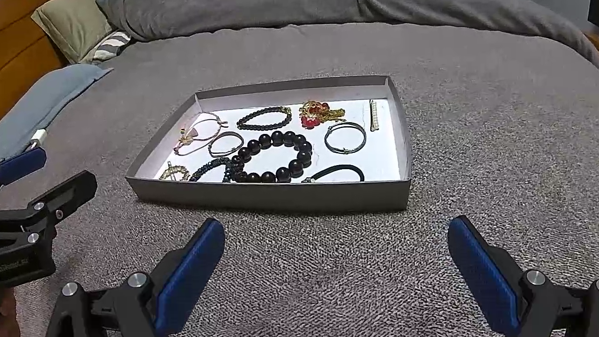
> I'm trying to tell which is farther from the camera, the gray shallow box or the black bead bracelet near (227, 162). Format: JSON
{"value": "gray shallow box"}
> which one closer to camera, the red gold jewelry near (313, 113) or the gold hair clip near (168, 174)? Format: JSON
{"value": "gold hair clip"}
